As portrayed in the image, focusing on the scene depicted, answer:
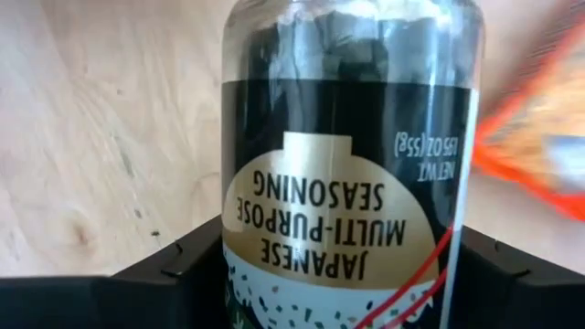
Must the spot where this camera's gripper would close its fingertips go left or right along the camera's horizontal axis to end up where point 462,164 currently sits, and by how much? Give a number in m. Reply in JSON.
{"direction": "right", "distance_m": 0.024}

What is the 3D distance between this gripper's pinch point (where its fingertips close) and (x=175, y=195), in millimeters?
84

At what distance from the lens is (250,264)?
0.198ft

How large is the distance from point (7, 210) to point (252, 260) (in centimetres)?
15.7

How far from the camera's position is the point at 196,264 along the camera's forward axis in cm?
6.3

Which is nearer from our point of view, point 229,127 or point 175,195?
point 229,127

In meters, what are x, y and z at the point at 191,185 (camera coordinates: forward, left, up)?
(0.153, 0.053, -0.010)

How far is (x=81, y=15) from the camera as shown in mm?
138

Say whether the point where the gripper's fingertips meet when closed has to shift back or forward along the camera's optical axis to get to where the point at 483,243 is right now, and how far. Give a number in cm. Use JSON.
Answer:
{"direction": "back", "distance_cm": 3.7}

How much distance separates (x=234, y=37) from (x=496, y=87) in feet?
0.538

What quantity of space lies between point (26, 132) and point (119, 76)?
52 mm

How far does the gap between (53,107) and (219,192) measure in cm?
8.9

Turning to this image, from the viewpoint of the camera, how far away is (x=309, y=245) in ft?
0.178

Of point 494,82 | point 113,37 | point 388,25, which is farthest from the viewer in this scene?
point 494,82

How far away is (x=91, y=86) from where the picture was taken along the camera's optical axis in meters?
0.142

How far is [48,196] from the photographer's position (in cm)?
14.6

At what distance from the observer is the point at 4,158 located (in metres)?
0.141

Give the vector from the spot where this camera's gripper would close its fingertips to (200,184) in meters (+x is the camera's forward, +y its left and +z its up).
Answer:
(0.045, 0.059, 0.009)

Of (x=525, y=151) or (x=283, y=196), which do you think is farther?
(x=525, y=151)

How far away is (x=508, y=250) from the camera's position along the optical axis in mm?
68

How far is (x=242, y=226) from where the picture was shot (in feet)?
0.201

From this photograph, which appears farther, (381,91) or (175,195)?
(175,195)

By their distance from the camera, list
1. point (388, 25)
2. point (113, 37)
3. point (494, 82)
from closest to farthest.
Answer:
point (388, 25)
point (113, 37)
point (494, 82)

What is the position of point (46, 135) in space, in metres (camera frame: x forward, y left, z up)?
(0.142, 0.121, 0.015)

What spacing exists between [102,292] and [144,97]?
129 millimetres

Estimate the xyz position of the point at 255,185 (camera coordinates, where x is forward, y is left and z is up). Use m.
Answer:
(0.058, 0.008, -0.004)
